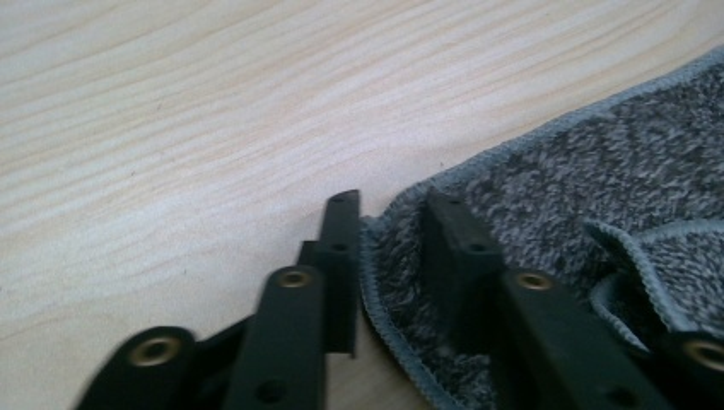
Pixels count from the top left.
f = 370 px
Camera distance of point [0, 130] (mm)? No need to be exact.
128 millimetres
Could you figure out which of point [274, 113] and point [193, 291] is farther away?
point [274, 113]
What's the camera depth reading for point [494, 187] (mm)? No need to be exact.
103 millimetres
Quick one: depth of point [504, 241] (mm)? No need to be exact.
97 millimetres
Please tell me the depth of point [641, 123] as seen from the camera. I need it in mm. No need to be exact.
117 millimetres
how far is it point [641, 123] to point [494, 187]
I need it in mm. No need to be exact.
57 millimetres
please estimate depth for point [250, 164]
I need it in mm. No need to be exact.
125 millimetres
